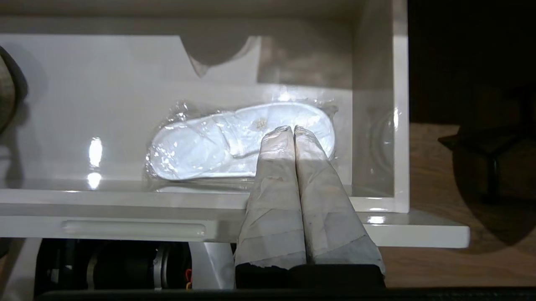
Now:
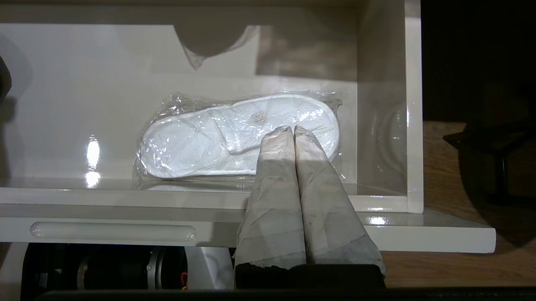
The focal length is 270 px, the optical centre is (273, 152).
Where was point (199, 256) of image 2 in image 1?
[203, 252]
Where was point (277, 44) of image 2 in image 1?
[277, 54]
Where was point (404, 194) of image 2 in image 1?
[392, 195]
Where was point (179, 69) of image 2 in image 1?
[185, 77]
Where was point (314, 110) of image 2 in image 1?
[312, 116]
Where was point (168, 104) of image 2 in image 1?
[175, 110]
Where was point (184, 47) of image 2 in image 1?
[189, 56]
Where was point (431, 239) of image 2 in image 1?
[412, 236]
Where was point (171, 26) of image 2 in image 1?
[177, 36]
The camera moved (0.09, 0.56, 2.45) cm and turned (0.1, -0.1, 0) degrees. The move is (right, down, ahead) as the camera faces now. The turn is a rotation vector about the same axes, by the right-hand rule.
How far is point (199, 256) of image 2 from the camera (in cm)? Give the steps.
In image 1: (203, 252)
Lens distortion: small
With the camera's turn undone = (203, 252) rotated by (-0.1, 0.1, 0) degrees = (203, 252)
Parallax in x = 203 − 199 = 4 px, too small to triangulate
Depth by eye ≈ 49.3 cm
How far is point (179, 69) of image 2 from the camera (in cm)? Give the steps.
In image 1: (185, 77)
Lens distortion: small
With the camera's turn undone = (185, 77) rotated by (-0.1, 0.1, 0) degrees = (186, 78)
Parallax in y = 78 − 69 = 9 px, too small to triangulate
Depth by eye ≈ 38.4 cm
